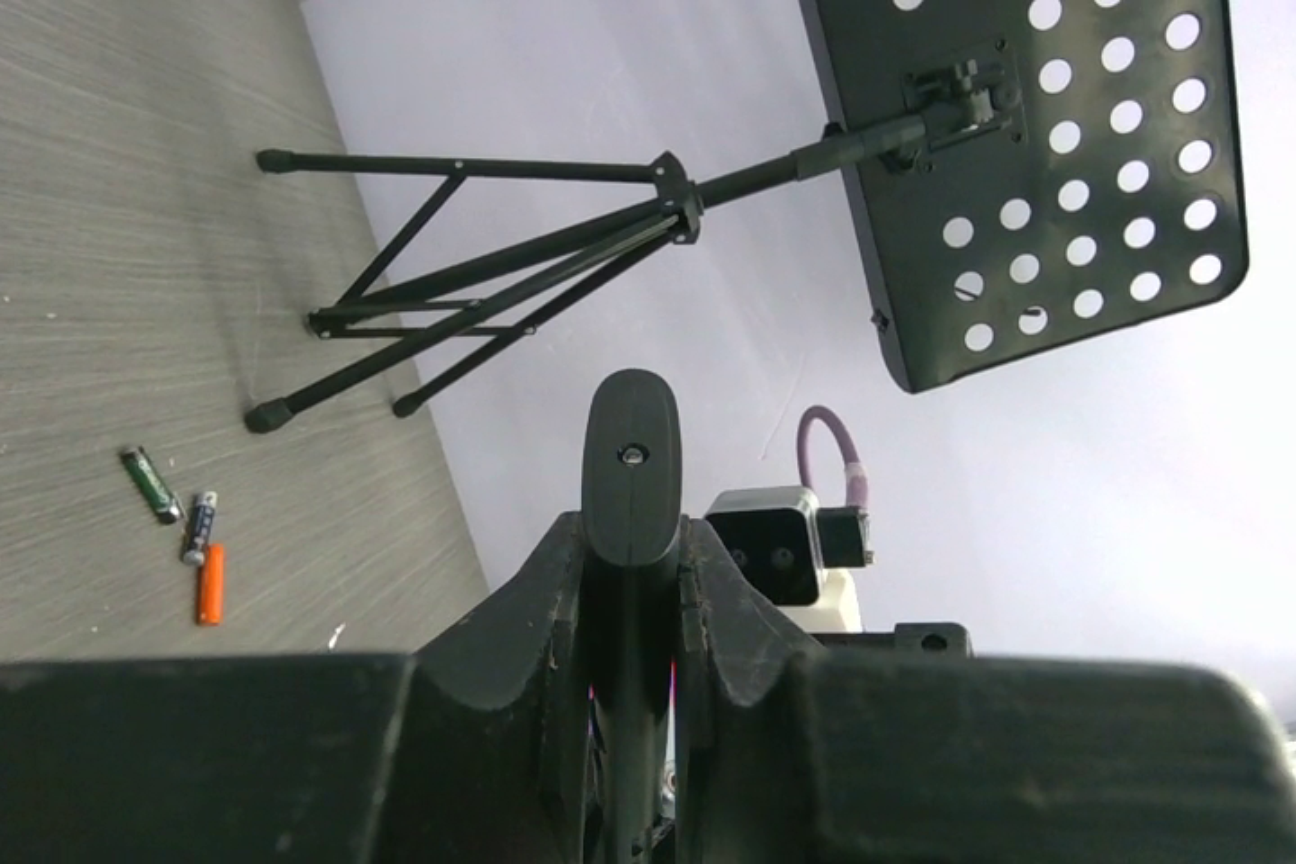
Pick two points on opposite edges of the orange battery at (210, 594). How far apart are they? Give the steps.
Real size: about 4.3 cm
Endpoints: (209, 625), (212, 544)
Apparent size = sqrt((212 - 209)^2 + (625 - 544)^2) = 81 px
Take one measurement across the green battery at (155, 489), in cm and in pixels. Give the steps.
Real size: about 4.3 cm
Endpoints: (128, 447), (176, 521)
Apparent size = sqrt((176 - 128)^2 + (521 - 447)^2) = 88 px
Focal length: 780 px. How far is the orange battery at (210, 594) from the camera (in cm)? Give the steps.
Depth = focal length * real size / apparent size = 780 * 4.3 / 81 = 41.4 cm
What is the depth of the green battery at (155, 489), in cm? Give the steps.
Depth = focal length * real size / apparent size = 780 * 4.3 / 88 = 38.1 cm
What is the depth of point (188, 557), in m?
0.405
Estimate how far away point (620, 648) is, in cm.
11.6
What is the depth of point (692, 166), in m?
0.771
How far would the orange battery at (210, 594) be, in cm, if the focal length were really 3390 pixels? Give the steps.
Depth = focal length * real size / apparent size = 3390 * 4.3 / 81 = 180.0 cm
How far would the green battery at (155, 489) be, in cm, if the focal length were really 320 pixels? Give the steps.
Depth = focal length * real size / apparent size = 320 * 4.3 / 88 = 15.6 cm
